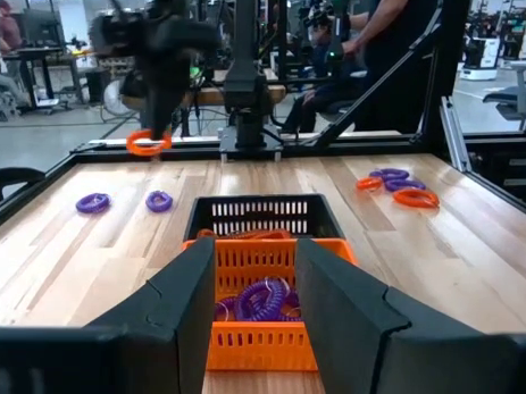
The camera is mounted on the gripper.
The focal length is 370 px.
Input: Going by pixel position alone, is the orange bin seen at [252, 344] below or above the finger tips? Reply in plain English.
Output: In the image, the orange bin seen at [252, 344] is below the finger tips.
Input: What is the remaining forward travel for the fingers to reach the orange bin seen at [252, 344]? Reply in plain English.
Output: Only counting the approach direction, the orange bin seen at [252, 344] is forward of the fingertip plane by 4.6in.
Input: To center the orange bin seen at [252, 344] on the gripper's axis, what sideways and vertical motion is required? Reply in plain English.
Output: To line the gripper up with the orange bin seen at [252, 344] in its own frame, it should move 0.3in right and 5.5in down.
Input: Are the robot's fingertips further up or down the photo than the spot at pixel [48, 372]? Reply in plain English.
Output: The robot's fingertips are further up in the photo.
